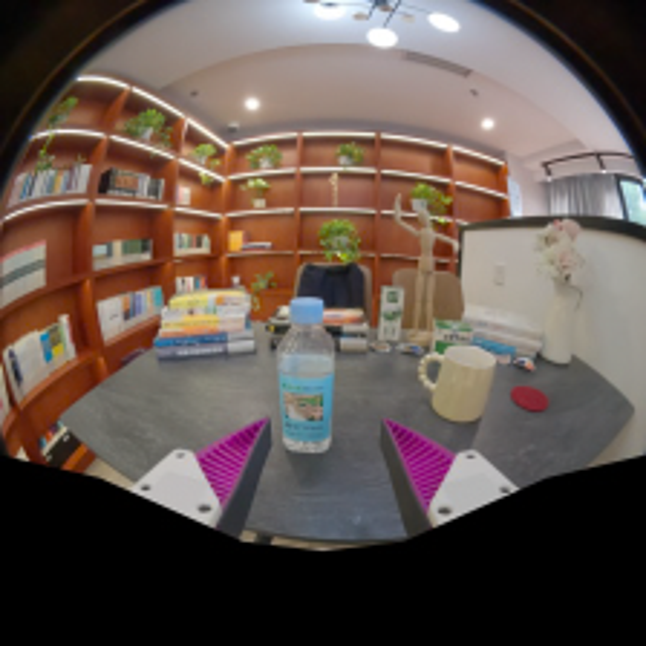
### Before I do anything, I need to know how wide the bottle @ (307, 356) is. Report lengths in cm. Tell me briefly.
From the image, the width of the bottle @ (307, 356) is estimated at 4.8 cm.

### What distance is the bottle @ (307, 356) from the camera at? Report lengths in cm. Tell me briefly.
The estimated depth of the bottle @ (307, 356) from the camera is 22.2 cm.

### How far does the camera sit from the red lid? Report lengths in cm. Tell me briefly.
Along the camera's viewing axis, the red lid is 30.9 cm out.

